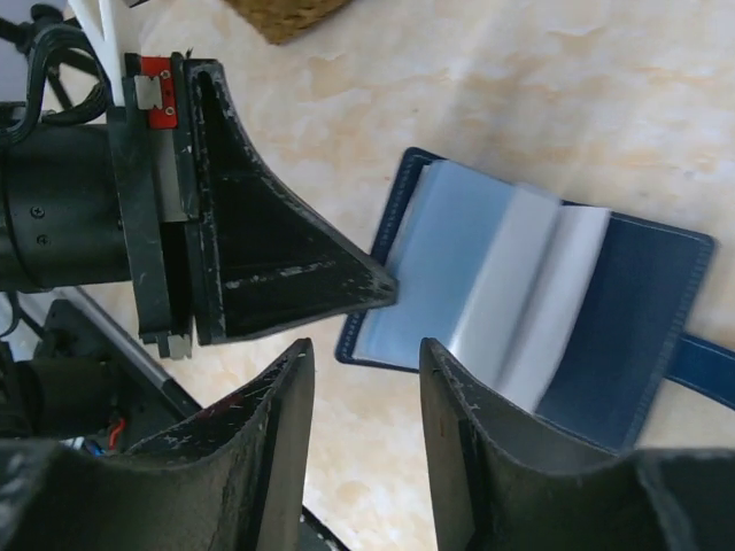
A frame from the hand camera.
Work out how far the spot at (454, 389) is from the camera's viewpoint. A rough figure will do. around 0.10 m
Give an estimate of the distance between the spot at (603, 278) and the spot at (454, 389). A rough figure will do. around 0.15 m
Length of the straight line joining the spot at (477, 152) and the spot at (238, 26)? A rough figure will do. around 0.21 m
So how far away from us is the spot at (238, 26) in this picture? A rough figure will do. around 0.36 m
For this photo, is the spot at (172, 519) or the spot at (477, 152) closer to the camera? the spot at (172, 519)
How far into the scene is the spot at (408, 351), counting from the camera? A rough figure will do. around 0.22 m
